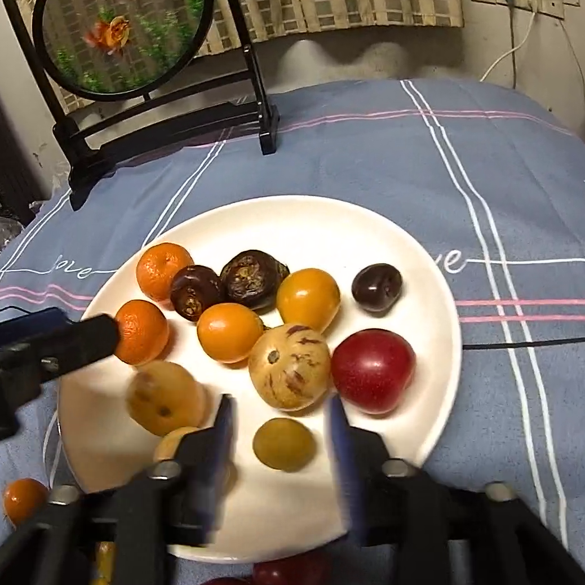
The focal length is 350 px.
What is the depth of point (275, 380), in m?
0.165
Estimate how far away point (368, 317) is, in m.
0.210
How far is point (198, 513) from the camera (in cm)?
6.5
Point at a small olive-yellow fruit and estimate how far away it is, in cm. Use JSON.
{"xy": [283, 444], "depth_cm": 15.6}
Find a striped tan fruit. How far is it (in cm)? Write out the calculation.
Pixel: (289, 368)
Endpoints: (288, 325), (290, 412)
Size in the image = sqrt((290 - 288)^2 + (412 - 325)^2) = 87 px
True size: about 4.3 cm
Depth = focal length * true size / size in the image = 350 * 4.3 / 87 = 17.3 cm
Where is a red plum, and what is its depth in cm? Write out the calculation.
Pixel: (372, 371)
Endpoints: (352, 404), (391, 331)
Size in the image = sqrt((391 - 352)^2 + (404 - 331)^2) = 83 px
True size: about 3.9 cm
Depth = focal length * true size / size in the image = 350 * 3.9 / 83 = 16.4 cm
